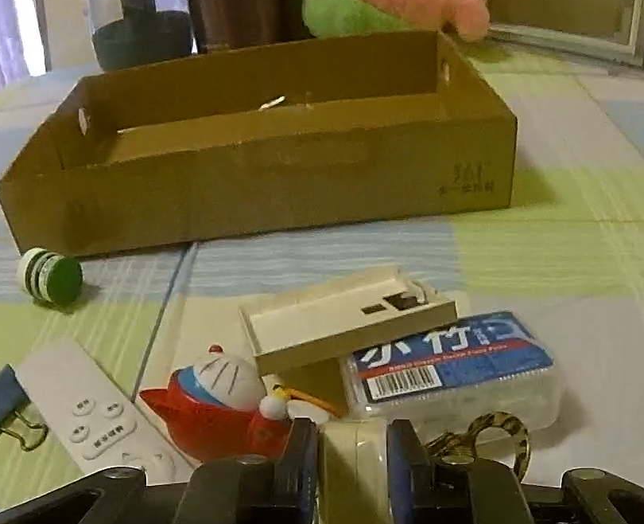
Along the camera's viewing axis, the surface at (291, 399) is 22.7 centimeters out.
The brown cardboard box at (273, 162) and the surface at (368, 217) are 7.1 centimeters apart.
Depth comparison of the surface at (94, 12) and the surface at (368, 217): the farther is the surface at (94, 12).
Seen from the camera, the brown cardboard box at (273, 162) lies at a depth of 34.7 centimeters.
